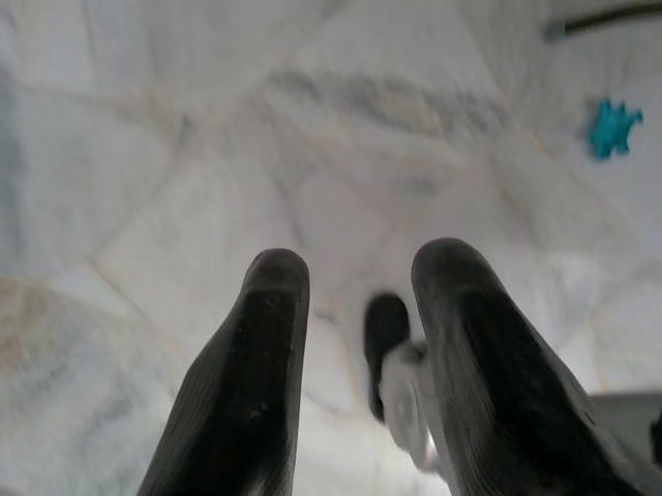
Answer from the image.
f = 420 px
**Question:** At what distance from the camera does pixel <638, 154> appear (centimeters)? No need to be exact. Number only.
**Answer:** 65

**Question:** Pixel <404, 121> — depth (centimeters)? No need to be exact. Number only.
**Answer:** 66

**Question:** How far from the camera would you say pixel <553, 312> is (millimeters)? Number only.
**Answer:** 647

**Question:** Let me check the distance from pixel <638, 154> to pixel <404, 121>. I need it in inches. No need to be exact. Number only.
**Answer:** 14

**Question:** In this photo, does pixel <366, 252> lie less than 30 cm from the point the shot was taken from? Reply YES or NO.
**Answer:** NO

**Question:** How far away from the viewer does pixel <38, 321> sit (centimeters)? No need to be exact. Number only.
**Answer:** 66

